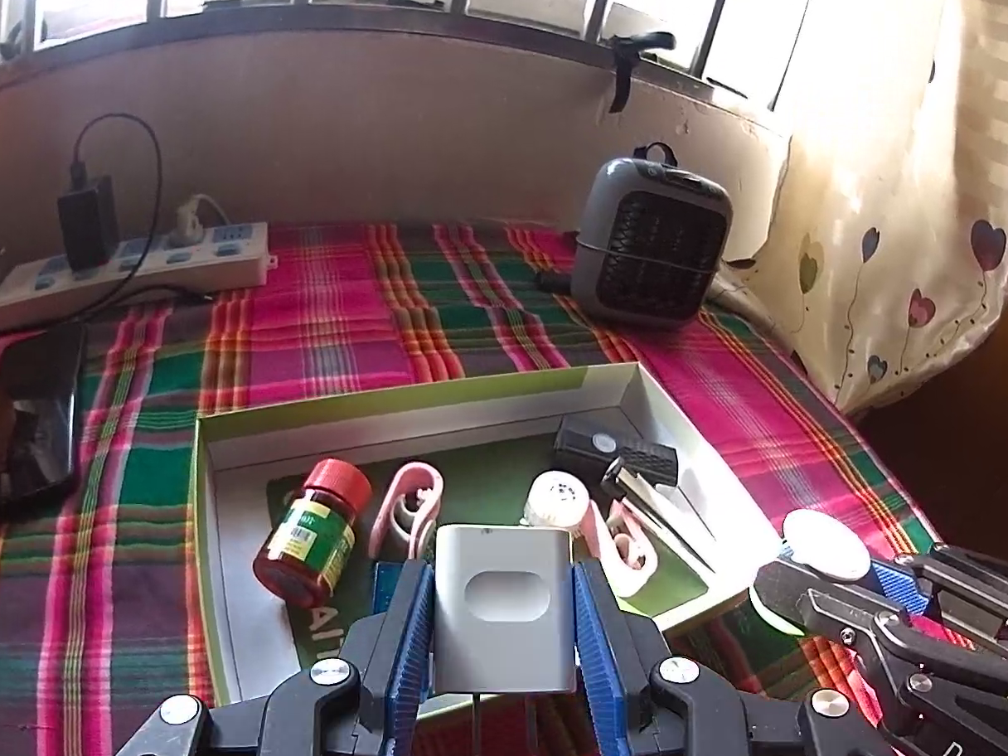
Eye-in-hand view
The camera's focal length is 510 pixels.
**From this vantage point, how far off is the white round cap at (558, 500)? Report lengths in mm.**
approximately 225 mm

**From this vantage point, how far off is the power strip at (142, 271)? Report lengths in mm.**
approximately 294 mm

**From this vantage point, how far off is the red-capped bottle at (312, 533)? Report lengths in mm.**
approximately 173 mm

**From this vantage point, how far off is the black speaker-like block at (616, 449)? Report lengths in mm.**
approximately 249 mm

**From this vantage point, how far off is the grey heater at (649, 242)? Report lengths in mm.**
approximately 346 mm

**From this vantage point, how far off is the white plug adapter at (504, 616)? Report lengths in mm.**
approximately 106 mm

